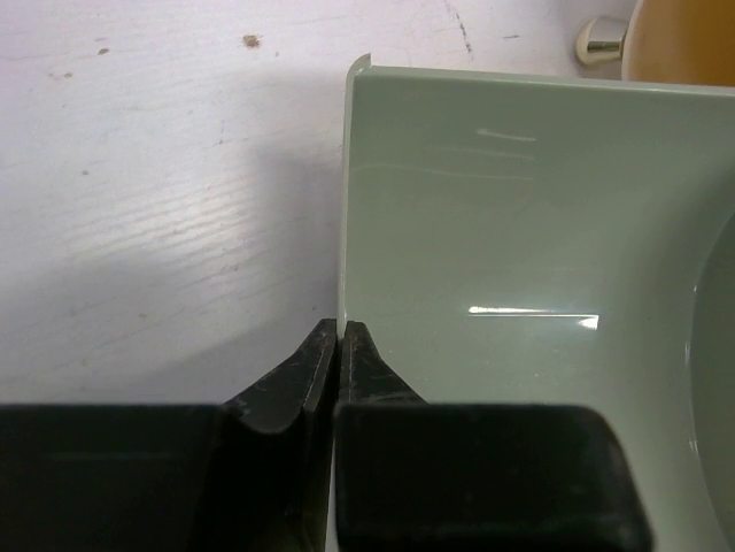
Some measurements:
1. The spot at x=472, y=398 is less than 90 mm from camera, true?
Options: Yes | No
No
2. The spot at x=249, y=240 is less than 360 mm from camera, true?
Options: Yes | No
Yes
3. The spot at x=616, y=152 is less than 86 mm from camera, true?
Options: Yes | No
No
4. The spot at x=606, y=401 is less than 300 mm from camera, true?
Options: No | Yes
Yes
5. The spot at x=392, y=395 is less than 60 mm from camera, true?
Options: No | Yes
No
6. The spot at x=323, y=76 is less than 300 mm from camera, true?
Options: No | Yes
Yes
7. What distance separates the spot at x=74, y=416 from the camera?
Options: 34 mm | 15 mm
34 mm
